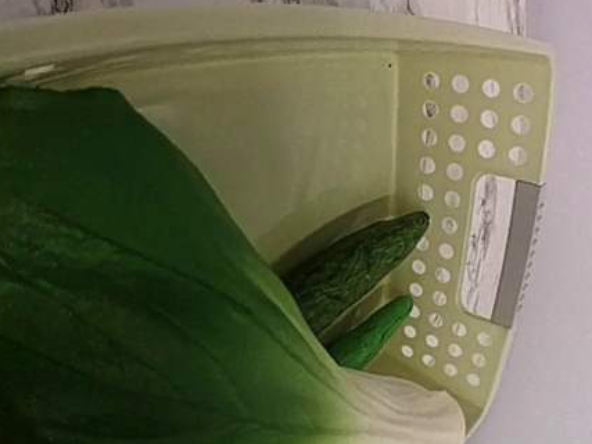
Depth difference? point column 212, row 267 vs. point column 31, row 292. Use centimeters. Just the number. 2.3
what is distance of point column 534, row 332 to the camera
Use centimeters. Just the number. 49.6
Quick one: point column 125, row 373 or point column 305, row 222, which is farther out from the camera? point column 305, row 222
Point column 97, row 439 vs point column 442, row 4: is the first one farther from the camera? No.
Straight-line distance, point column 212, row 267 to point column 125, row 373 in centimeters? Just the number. 2.8
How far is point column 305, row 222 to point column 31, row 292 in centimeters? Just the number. 14.9
